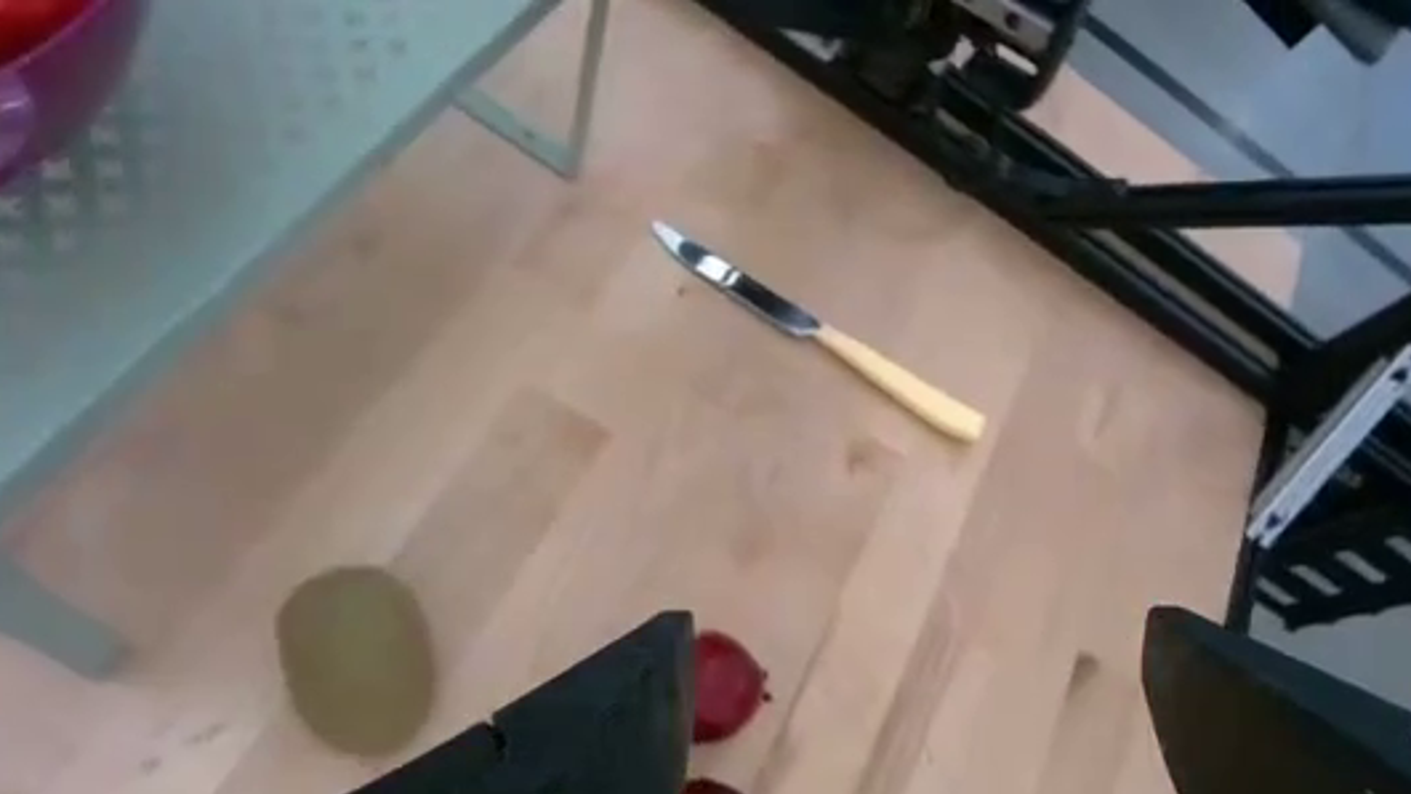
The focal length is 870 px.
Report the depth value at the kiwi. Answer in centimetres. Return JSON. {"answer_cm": 31.2}
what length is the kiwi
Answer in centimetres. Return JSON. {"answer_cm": 7.4}
